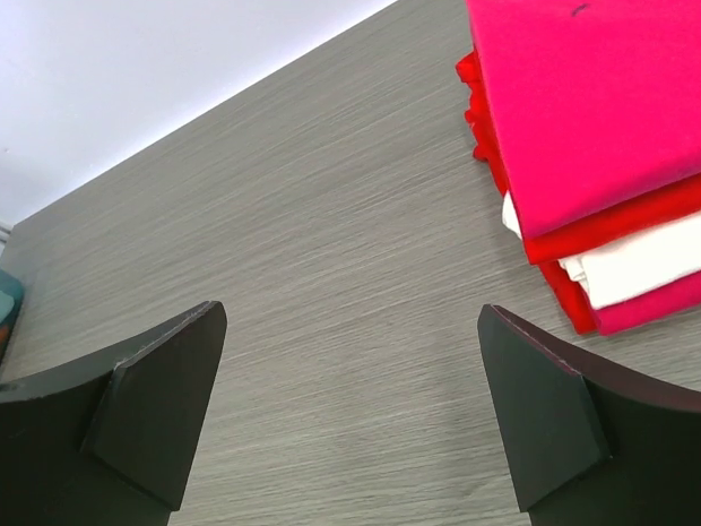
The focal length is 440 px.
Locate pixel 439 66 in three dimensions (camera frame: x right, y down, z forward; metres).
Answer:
(0.092, -0.204, 0.455)

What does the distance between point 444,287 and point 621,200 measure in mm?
155

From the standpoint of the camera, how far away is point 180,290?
19.65 inches

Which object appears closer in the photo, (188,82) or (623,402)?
(623,402)

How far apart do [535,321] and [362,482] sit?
158 mm

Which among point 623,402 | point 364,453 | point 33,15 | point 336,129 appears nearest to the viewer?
point 623,402

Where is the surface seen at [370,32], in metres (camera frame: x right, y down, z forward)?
(0.025, -0.289, 0.552)

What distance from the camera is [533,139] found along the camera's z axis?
20.7cm

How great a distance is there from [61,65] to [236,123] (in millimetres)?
257

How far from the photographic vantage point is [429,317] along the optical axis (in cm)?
33.0

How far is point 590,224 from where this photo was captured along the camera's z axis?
0.211m

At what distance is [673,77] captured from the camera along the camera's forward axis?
186mm

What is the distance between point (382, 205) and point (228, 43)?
1.215 ft

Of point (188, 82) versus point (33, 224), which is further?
point (33, 224)

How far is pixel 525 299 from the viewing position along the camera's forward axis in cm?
30.0

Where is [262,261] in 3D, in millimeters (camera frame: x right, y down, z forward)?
(-89, -1, 451)

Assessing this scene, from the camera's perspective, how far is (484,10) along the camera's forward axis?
266 millimetres

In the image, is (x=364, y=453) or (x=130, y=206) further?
(x=130, y=206)

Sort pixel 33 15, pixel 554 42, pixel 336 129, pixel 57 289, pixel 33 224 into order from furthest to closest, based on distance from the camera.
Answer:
pixel 33 224 > pixel 57 289 > pixel 33 15 > pixel 336 129 > pixel 554 42

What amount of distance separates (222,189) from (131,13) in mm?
255

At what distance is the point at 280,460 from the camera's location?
33.7 centimetres

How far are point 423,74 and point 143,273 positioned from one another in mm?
406

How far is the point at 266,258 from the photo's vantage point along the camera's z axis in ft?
1.478
